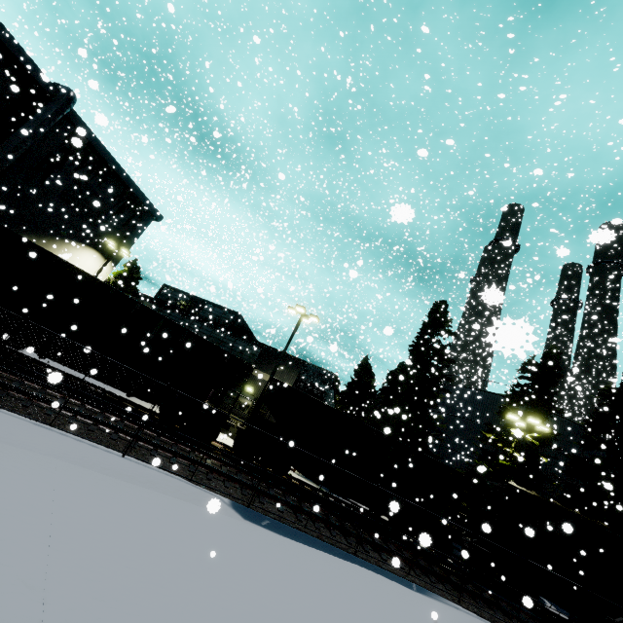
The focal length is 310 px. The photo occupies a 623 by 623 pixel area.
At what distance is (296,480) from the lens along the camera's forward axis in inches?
699

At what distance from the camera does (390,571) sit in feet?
34.3

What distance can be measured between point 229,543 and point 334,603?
2.32m

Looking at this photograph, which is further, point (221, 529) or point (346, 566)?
point (346, 566)

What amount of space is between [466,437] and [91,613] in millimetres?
31340

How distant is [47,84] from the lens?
21.5 metres

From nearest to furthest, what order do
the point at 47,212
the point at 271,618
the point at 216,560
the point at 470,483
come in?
1. the point at 271,618
2. the point at 216,560
3. the point at 470,483
4. the point at 47,212

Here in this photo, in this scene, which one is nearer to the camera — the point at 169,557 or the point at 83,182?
the point at 169,557

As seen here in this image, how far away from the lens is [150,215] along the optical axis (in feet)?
106

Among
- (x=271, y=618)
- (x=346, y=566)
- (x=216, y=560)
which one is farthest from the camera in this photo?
(x=346, y=566)

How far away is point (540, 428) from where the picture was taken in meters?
21.3

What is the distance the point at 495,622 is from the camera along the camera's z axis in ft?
34.8

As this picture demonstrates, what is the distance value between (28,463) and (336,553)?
9.50 metres

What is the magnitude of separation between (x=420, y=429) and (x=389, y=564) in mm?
17332

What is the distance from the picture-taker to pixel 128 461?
8523 mm

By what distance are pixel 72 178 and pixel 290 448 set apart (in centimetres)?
2752

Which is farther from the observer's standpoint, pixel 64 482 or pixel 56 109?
pixel 56 109

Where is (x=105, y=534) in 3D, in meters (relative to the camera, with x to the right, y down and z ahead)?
(-3.04, 3.30, 4.60)

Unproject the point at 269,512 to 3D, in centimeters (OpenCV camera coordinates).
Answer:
(-134, 636, 985)

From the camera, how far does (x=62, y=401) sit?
411 inches

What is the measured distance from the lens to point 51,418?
8.62 metres

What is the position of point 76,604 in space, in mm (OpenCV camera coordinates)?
(-2431, 3035, 3221)

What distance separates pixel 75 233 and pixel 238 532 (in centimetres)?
2987
